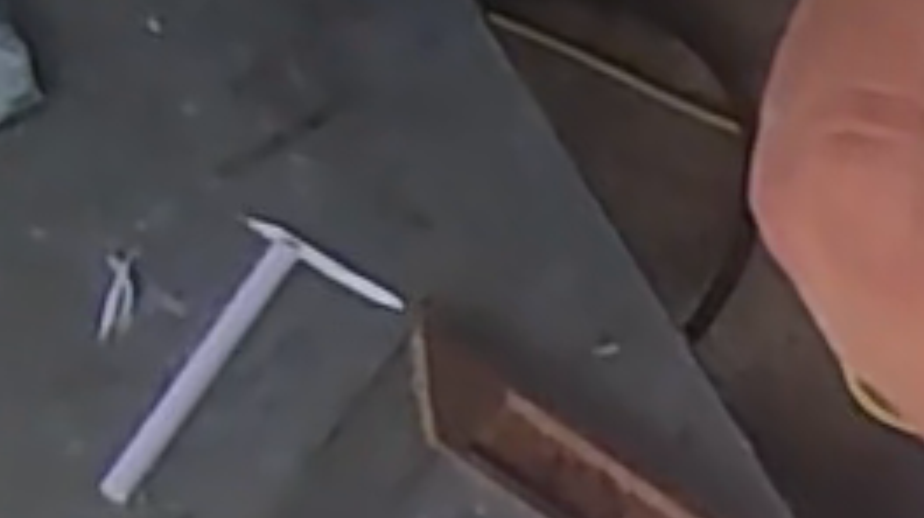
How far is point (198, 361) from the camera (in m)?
0.549
